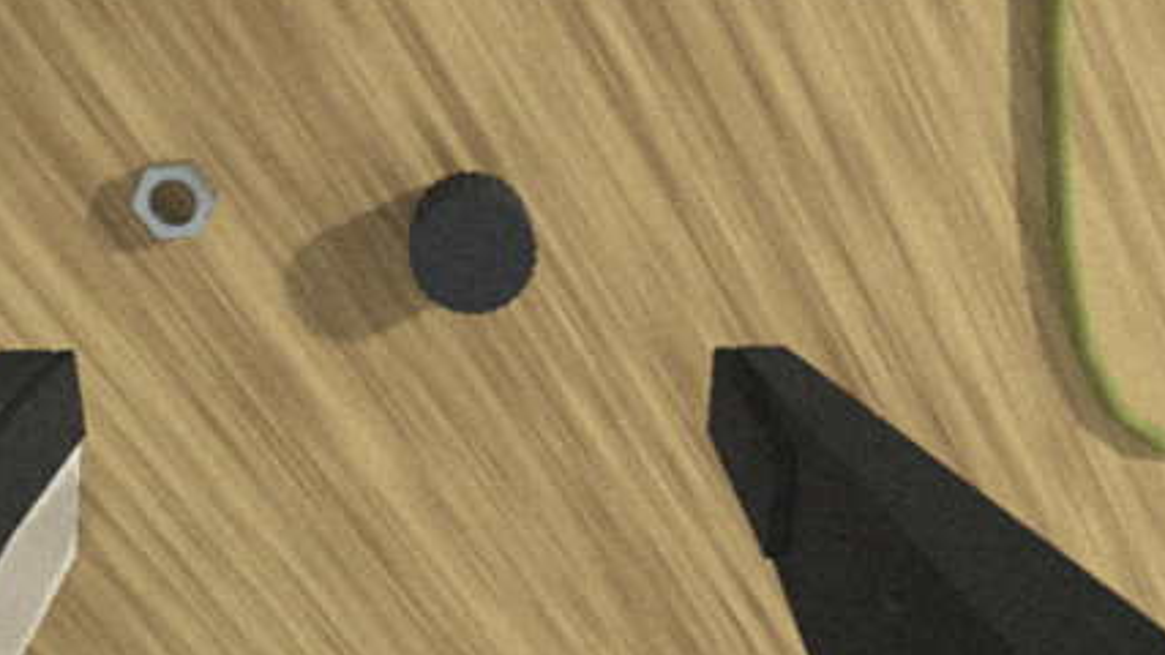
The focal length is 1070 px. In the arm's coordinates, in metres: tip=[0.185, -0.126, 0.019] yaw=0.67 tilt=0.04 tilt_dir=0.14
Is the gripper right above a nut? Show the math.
Nut: pixel (159, 214)
Where the gripper would land: (405, 231)
Gap right in the picture ≈ -0.045 m
Gap up in the picture ≈ 0.005 m
Picture right, in the arm's axes = (cos(yaw), sin(yaw)) = (cos(0.67), sin(0.67)) = (0.784, 0.621)
Picture up, in the arm's axes = (-sin(yaw), cos(yaw)) = (-0.621, 0.784)
Move = gap right × picture right + gap up × picture up = -0.045 × (0.784, 0.621) + 0.005 × (-0.621, 0.784) = (-0.038, -0.024) m
Goal = tip + move = (0.185, -0.126) + (-0.038, -0.024) = (0.147, -0.150) m
Length of the move = √((-0.038)² + (-0.024)²) = 0.045 m
Lined up (within 0.02 m)? 0.045 ≥ 0.02, so no
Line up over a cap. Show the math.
Cap: pixel (470, 244)
Where the gripper would land: (405, 231)
Gap right in the picture ≈ 0.012 m
Gap up in the picture ≈ 0.002 m
Picture right, in the arm's axes = (cos(yaw), sin(yaw)) = (cos(0.67), sin(0.67)) = (0.784, 0.621)
Picture up, in the arm's axes = (-sin(yaw), cos(yaw)) = (-0.621, 0.784)
Move = gap right × picture right + gap up × picture up = 0.012 × (0.784, 0.621) + 0.002 × (-0.621, 0.784) = (0.008, 0.009) m
Goal = tip + move = (0.185, -0.126) + (0.008, 0.009) = (0.193, -0.117) m
Length of the move = √(0.008² + 0.009²) = 0.012 m
Lined up before moving (within 0.02 m)? 0.012 < 0.02, so yes
